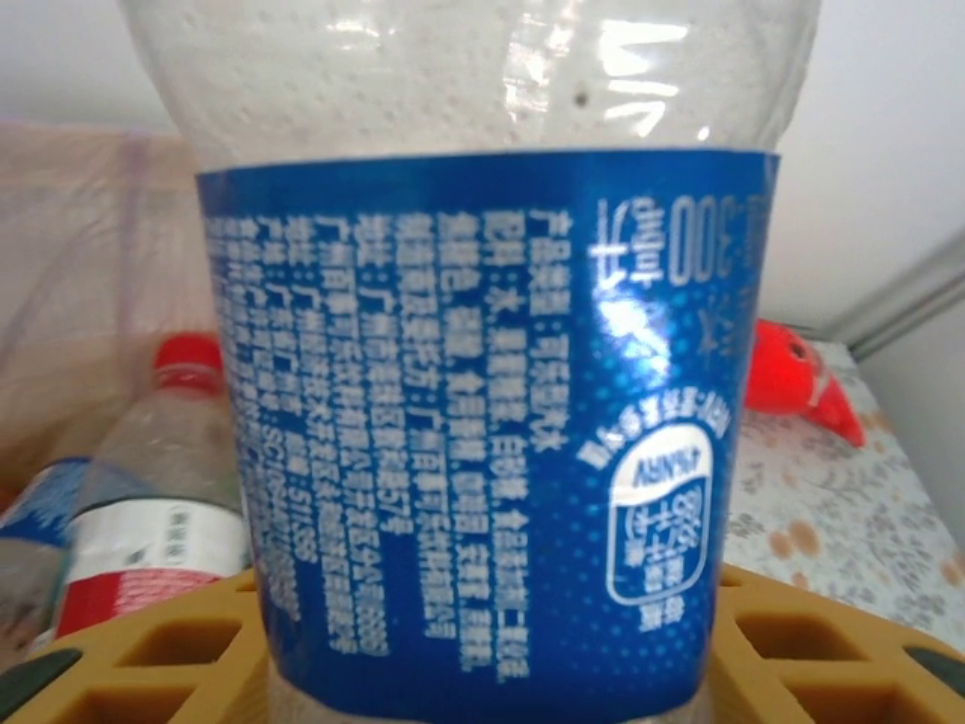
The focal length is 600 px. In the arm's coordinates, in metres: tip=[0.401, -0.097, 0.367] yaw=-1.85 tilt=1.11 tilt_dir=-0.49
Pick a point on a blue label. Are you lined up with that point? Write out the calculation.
Blue label: pixel (487, 350)
Going straight down, the gripper lands at: (488, 583)
Offset right in the picture ~ -0.021 m
Offset up in the picture ~ 0.002 m
Picture right, in the arm's axes = (cos(yaw), sin(yaw)) = (cos(-1.85), sin(-1.85)) = (-0.276, -0.961)
Picture up, in the arm's axes = (-sin(yaw), cos(yaw)) = (0.961, -0.276)
Move = offset right * picture right + offset up * picture up = -0.021 * (-0.276, -0.961) + 0.002 * (0.961, -0.276) = (0.008, 0.020) m
Target = tip + move = (0.401, -0.097) + (0.008, 0.020) = (0.409, -0.077) m
Distance to move = sqrt(0.008**2 + 0.020**2) = 0.022 m
Lined up (within 0.02 m)? 0.022 >= 0.02, so no
